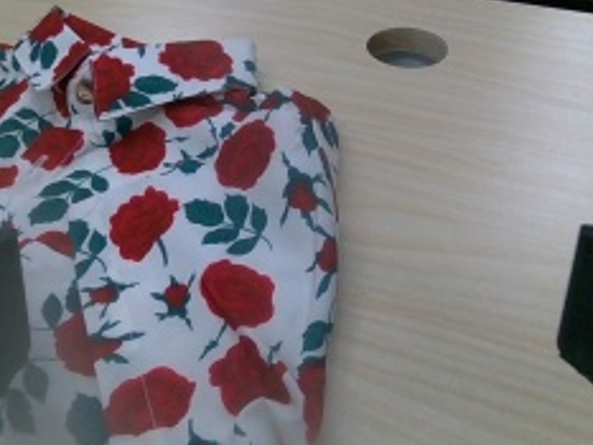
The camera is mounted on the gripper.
(1) So how far away from us is the small button @ x=82, y=90 in this picture? (in cm)
Solution: 28.9
(2) From the camera, how far is the point at x=395, y=197? (in cm)
Solution: 26.4
(3) I'm wondering how far the small button @ x=82, y=90 is from the point at x=461, y=49. (in cm)
Solution: 23.2
(4) Guess how far the point at x=342, y=240 is from the lens. (in cm)
Solution: 24.5
(5) I want the one farther from the camera, the point at x=90, y=270 or the point at x=306, y=400.
Solution: point at x=90, y=270
(6) Estimate how far from the lens the point at x=268, y=283 is. (in cm)
Solution: 21.1
(7) Looking at this photo, is the point at x=461, y=49 or the point at x=194, y=293 farther from where the picture was taken?
Solution: point at x=461, y=49
(8) What's the length of the vector from the point at x=306, y=400 to the point at x=395, y=197? (in cm)
Solution: 12.0
